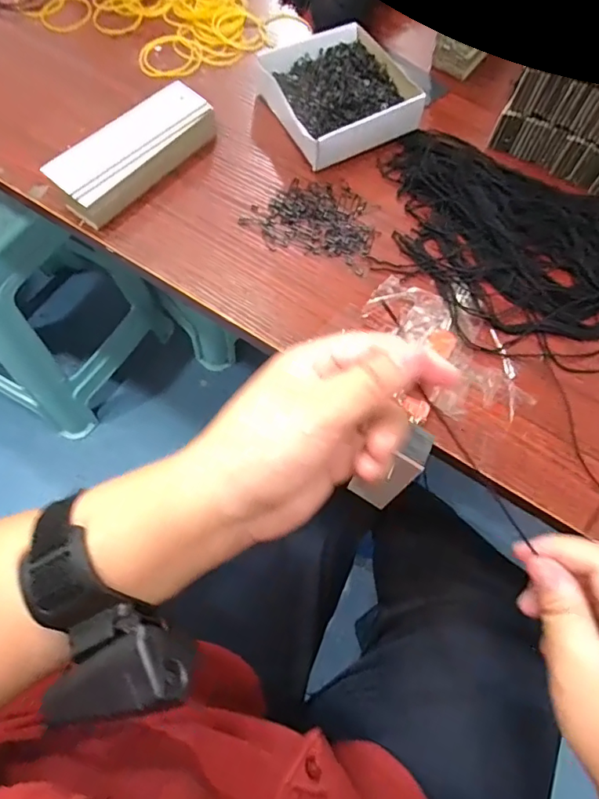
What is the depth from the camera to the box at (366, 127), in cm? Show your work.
Opposite edges: (276, 119), (400, 68)
Actual size across the line of sight ≈ 10.4 cm
Size in pixels = √((400 − 276)² + (119 − 68)²) = 134 px
Focal length ≈ 510 px
Distance from the camera = focal length × actual size / size in pixels = 510 × 10.4 / 134 = 39.6 cm
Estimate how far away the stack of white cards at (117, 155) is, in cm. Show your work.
Opposite edges: (65, 202), (203, 97)
Actual size across the line of sight ≈ 12.5 cm
Size in pixels = √((203 − 65)² + (202 − 97)²) = 173 px
Distance from the camera = focal length × actual size / size in pixels = 510 × 12.5 / 173 = 36.8 cm
